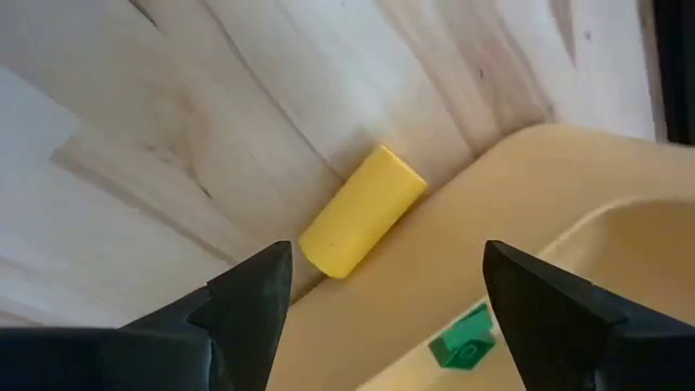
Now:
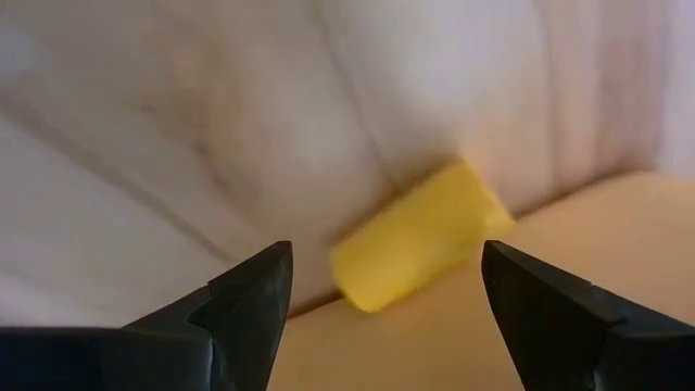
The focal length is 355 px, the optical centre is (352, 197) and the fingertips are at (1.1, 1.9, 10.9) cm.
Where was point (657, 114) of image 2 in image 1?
[535, 86]
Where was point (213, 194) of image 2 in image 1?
[203, 205]
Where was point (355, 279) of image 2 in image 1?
[324, 254]
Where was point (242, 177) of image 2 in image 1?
[222, 187]
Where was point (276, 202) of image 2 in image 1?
[251, 202]
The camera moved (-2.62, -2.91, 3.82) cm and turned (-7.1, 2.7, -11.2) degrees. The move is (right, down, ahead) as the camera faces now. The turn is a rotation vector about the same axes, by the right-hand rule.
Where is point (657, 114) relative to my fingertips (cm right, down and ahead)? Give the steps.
Match in image 1: (535, 86)
Lens distortion: small
With the camera's turn undone = (535, 86) rotated by (7.1, -2.7, 11.2) degrees = (544, 77)
Disparity in x = 544 − 657 = -113 px
Pixels from centre = 544 − 352 = 192 px
Depth = (focal length × move right − pixels from centre × move ahead) ÷ disparity = (355 × (-2.62) − 192 × 3.82) ÷ (-113) = (-930.1 − 733.44) ÷ (-113) = -1663.54 ÷ (-113) = 14.7 cm
Right of the camera ≈ 12.8 cm
Down from the camera ≈ -3.5 cm
Offset = (right, down, depth) − fingertips = (12.8, -3.5, 14.7) − (1.1, 1.9, 10.9) = (11.7, -5.4, 3.8) cm
Between the fingers? no
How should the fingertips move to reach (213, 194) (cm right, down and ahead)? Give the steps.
Match in image 1: (203, 205)
Lens distortion: small
With the camera's turn undone = (203, 205) rotated by (7.1, -2.7, 11.2) degrees = (187, 129)
Disparity in y = 129 − 194 = -65 px
Pixels from centre = 129 − 197 = -68 px
Depth = (focal length × move down − pixels from centre × move ahead) ÷ disparity = (355 × (-2.91) − (-68) × 3.82) ÷ (-65) = (-1033.05 − (-259.76)) ÷ (-65) = -773.29 ÷ (-65) = 11.9 cm
Right of the camera = (x − centre x) × depth ÷ focal length = (213 − 352) × 11.9 ÷ 355 = -4.7 cm
Down from the camera = (y − centre y) × depth ÷ focal length = (194 − 197) × 11.9 ÷ 355 = -0.1 cm
Offset = (right, down, depth) − fingertips = (-4.7, -0.1, 11.9) − (1.1, 1.9, 10.9) = (-5.8, -2.0, 1.0) cm
Between the fingers? no
